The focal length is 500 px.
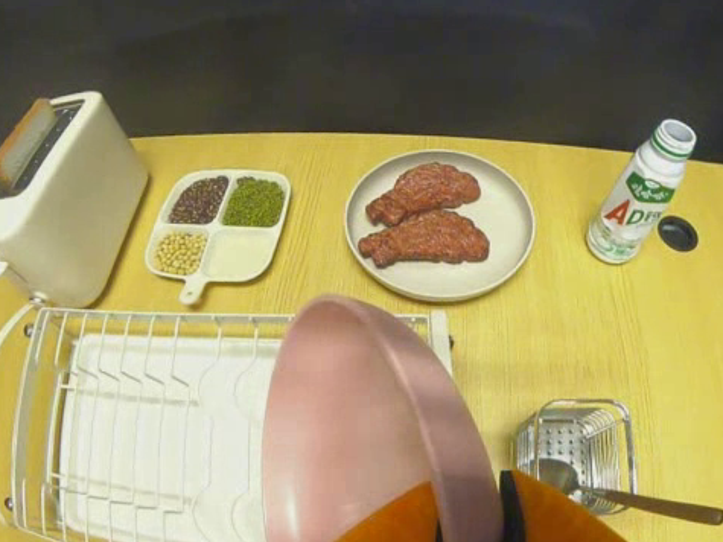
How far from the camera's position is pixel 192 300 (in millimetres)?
487

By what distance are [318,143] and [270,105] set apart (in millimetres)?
90

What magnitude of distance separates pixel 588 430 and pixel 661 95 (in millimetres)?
469

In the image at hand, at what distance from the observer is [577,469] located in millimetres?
355

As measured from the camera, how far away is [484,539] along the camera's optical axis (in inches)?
3.80

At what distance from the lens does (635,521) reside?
1.091ft

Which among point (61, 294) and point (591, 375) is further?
point (61, 294)

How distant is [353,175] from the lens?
589 mm

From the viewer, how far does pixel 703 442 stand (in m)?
0.360

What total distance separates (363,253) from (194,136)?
0.358 meters

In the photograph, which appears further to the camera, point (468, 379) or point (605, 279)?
point (605, 279)

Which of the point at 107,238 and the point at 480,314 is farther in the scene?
the point at 107,238

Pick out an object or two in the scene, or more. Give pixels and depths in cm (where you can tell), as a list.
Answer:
- small bottle [635, 195]: 39.3 cm
- spoon [626, 498]
- rack [131, 436]: 41.9 cm
- wooden table [710, 352]: 41.1 cm
- cream toaster [54, 195]
- small wire basket [577, 440]

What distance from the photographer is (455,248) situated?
49.2 cm

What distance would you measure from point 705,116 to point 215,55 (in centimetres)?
64.0

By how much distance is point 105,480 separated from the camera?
15.51 inches

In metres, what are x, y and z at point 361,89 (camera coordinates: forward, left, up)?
(0.578, 0.010, 0.255)

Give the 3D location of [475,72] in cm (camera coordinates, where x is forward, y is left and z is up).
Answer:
(53.3, -12.2, 26.9)
